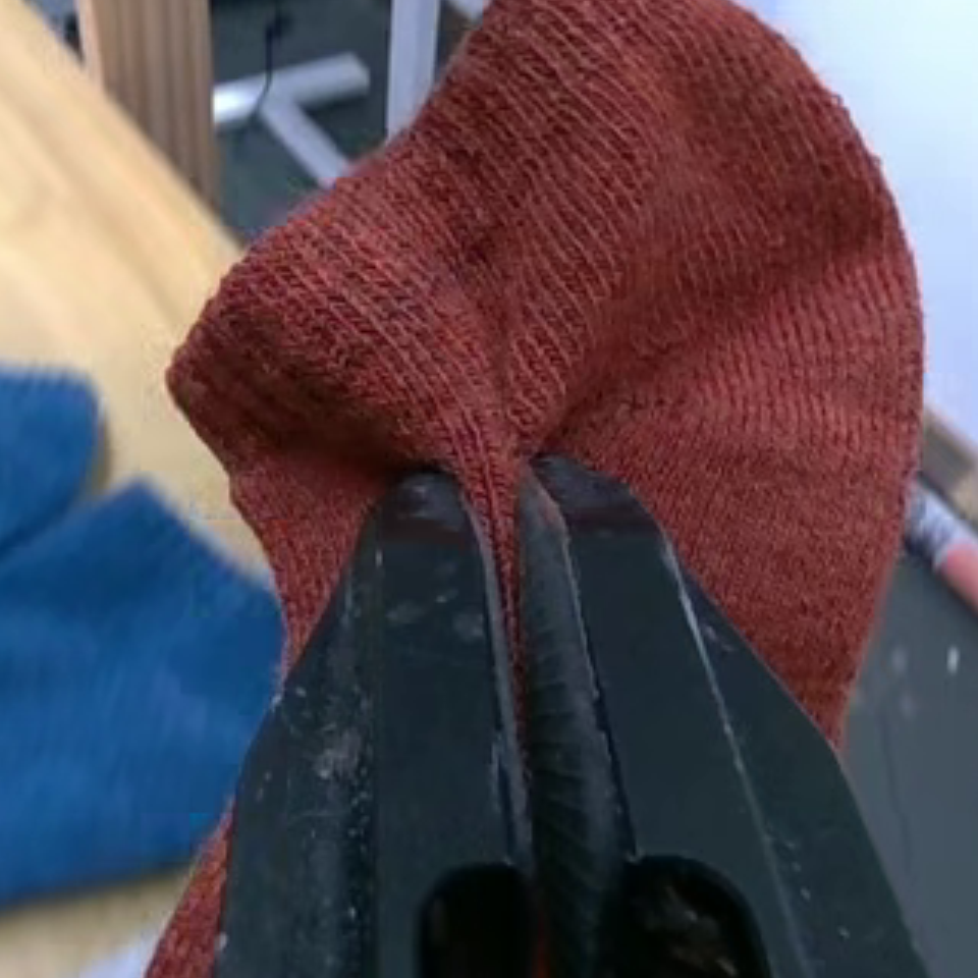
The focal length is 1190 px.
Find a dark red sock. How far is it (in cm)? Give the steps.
Position in the image: (625, 252)
Edges: (249, 250), (918, 344)
Span in the image = √((918 - 249)² + (344 - 250)²) = 676 px
True span ≈ 6.4 cm
Depth = focal length · true span / span in the image = 1190 · 6.4 / 676 = 11.3 cm
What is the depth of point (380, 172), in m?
0.110
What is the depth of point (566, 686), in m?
0.071
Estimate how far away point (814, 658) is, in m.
0.106
